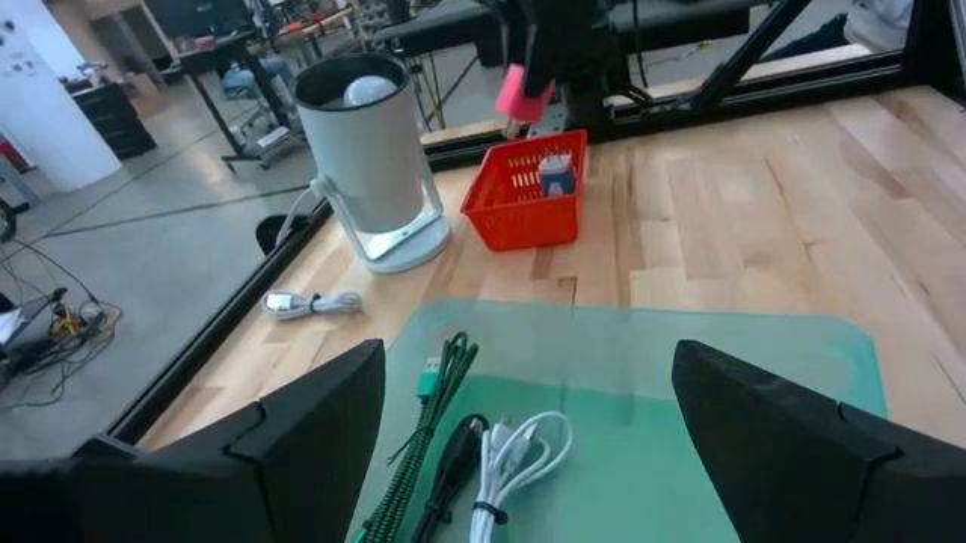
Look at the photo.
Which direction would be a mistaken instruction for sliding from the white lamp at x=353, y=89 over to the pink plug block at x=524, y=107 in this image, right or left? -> left
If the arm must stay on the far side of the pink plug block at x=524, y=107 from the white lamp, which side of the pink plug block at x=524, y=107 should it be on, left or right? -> right
